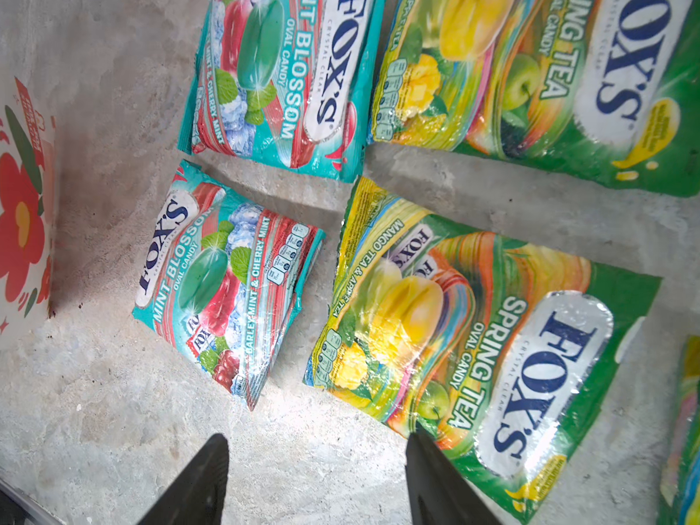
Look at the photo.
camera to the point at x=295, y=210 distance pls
Looks like 9.0 inches.
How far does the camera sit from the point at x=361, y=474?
The point at x=361, y=474 sits about 8.0 inches away.
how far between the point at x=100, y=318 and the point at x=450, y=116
My estimate is 13.8 inches.
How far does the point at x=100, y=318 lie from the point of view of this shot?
It's 10.7 inches away.
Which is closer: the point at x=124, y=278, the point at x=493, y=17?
the point at x=493, y=17
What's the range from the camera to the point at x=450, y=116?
It's about 6.9 inches away.
